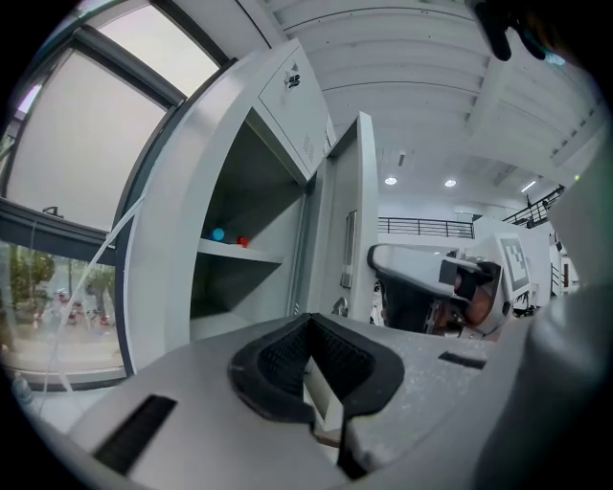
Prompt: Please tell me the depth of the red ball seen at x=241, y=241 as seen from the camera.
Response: 41.8 cm.

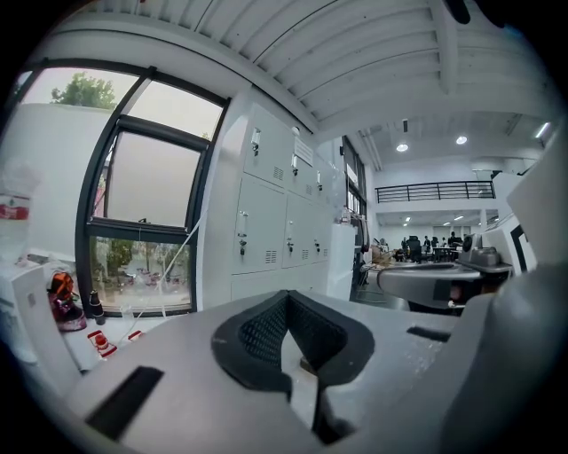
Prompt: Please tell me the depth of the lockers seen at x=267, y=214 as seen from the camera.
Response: 66.2 cm.

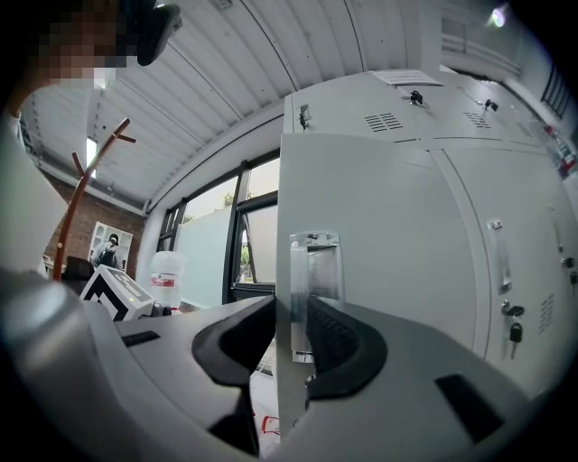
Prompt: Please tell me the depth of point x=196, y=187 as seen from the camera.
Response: 207.8 cm.

